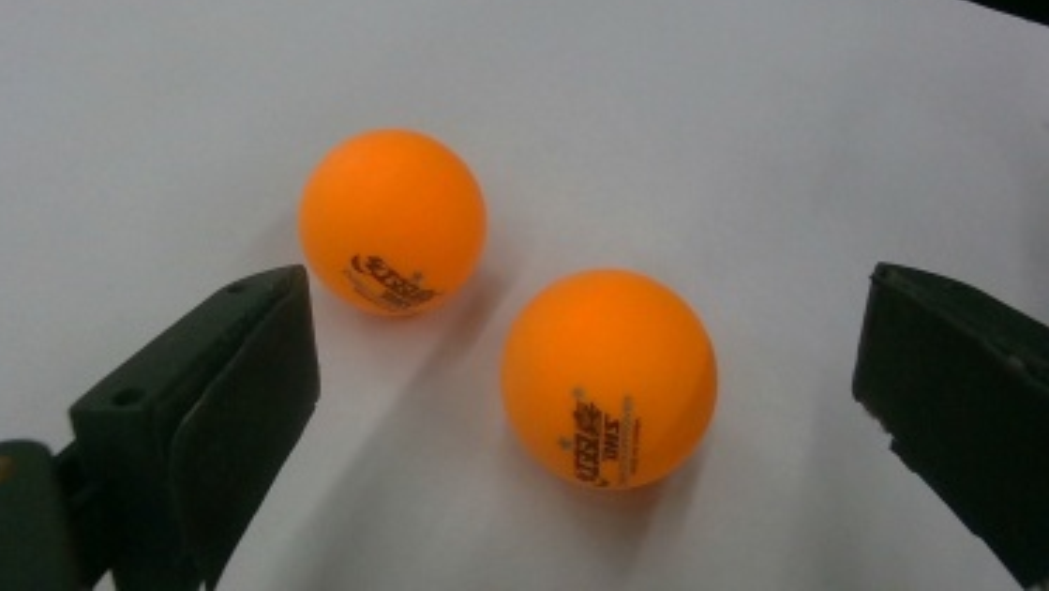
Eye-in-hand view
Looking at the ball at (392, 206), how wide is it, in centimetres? Roughly 3.7 centimetres
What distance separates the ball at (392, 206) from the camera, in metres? Roughly 0.117 metres
